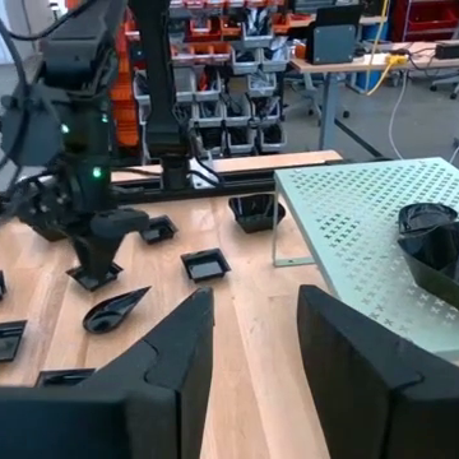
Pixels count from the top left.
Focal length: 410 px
gripper lateral delta to the black teardrop-shaped mini plate near <110, 313>: Left 141 millimetres.
approach-axis distance from fingertips to the black teardrop-shaped mini plate near <110, 313>: 360 millimetres.
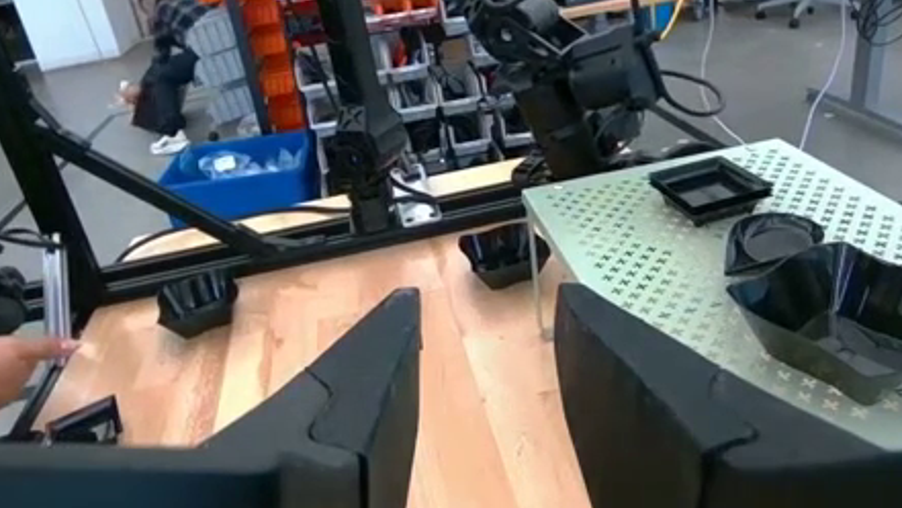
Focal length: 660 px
gripper lateral delta to the black curved-rim square dish near <853, 318>: Right 225 millimetres.
approach-axis distance from fingertips to the black curved-rim square dish near <853, 318>: 213 millimetres.
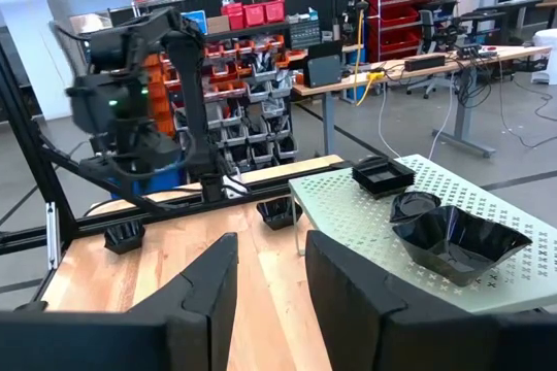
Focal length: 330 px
gripper lateral delta to the glossy black dish near <456, 243>: Right 225 millimetres.
approach-axis distance from fingertips to the glossy black dish near <456, 243>: 215 millimetres.
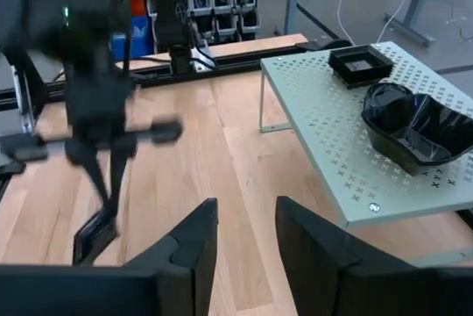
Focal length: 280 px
gripper lateral delta to the small black square plate near <358, 62>: Right 187 millimetres.
approach-axis distance from fingertips to the small black square plate near <358, 62>: 317 millimetres.
